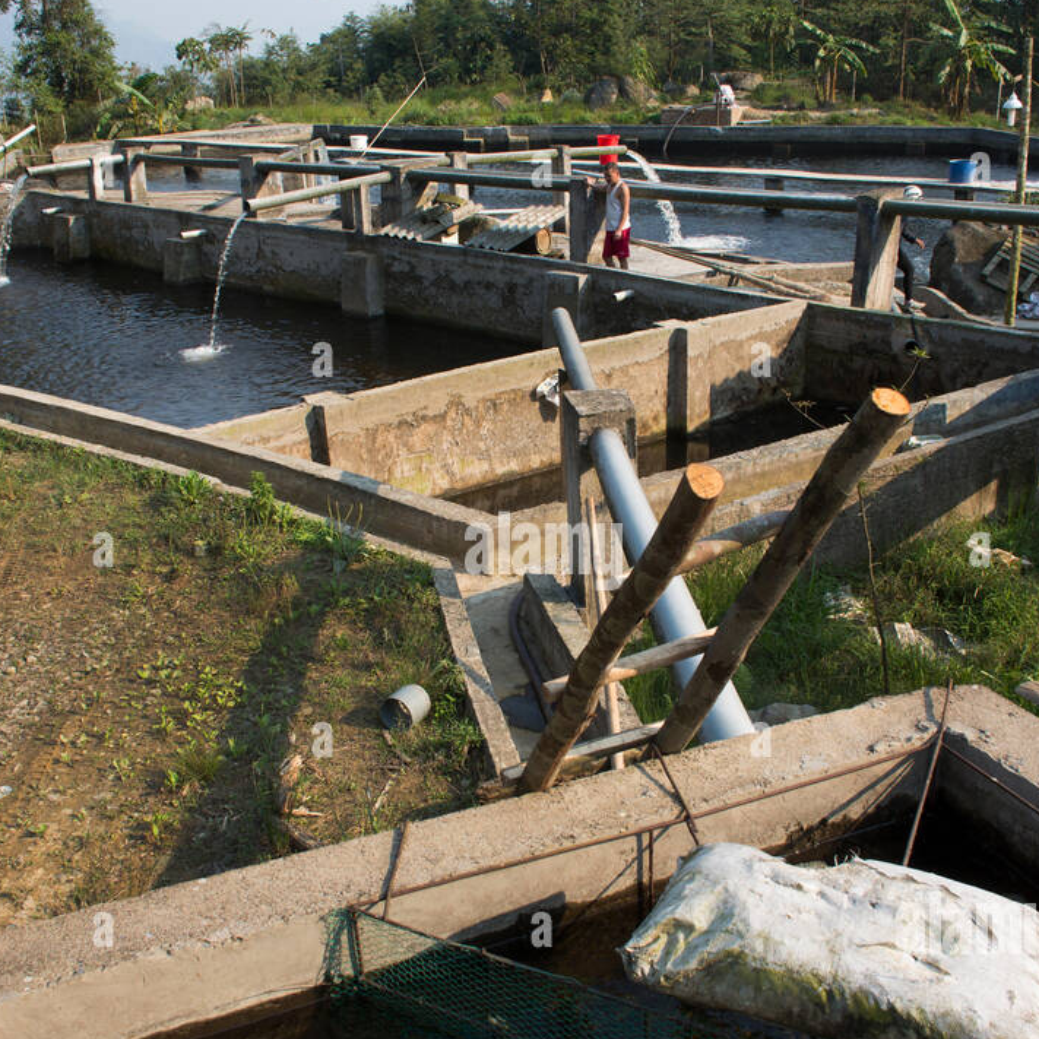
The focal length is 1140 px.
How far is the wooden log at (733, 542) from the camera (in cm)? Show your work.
Edge pixels: (683, 560), (789, 515)
True span ≈ 35.3 cm
Apparent span = √((789 − 683)² + (560 − 515)²) = 115 px
Depth = focal length × true span / apparent span = 1140 × 35.3 / 115 = 349.9 cm
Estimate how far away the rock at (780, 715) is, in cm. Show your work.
Edge pixels: (752, 719), (813, 705)
True span ≈ 29.6 cm
Apparent span = √((813 − 752)² + (719 − 705)²) = 63 px
Depth = focal length × true span / apparent span = 1140 × 29.6 / 63 = 535.6 cm
